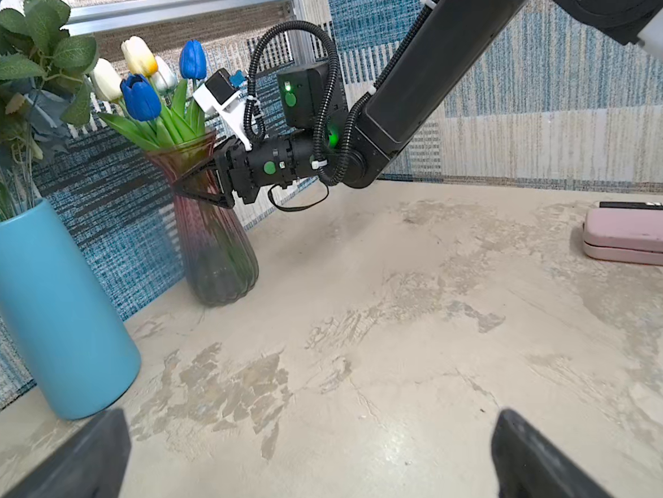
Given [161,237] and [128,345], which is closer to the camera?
[128,345]

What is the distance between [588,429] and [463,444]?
0.300 feet

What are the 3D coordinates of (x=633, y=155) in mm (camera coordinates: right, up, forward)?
(450, 134, 592)

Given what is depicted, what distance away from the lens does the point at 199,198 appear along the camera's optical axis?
473 mm

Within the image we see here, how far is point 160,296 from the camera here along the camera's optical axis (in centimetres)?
60.0

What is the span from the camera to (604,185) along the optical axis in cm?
63.6

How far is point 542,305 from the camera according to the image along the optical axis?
16.65 inches

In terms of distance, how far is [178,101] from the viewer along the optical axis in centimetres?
43.9

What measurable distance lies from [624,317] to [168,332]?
1.705 feet

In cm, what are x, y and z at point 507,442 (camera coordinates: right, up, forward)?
(4.2, -4.3, 9.9)

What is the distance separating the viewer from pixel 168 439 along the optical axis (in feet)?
1.229

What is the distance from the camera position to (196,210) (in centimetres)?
48.3

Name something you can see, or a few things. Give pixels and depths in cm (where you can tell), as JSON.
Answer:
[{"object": "short tulips", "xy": [144, 79], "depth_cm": 41.6}, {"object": "blue vase", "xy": [54, 308], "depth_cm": 36.2}, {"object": "dark red glass vase", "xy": [221, 262]}]

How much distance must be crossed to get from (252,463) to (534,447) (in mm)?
304

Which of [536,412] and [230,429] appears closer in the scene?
[536,412]

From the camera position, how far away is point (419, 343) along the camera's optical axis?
1.353 feet

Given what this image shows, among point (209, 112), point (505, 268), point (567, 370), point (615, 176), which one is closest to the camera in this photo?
point (567, 370)

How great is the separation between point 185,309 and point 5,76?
34.4cm
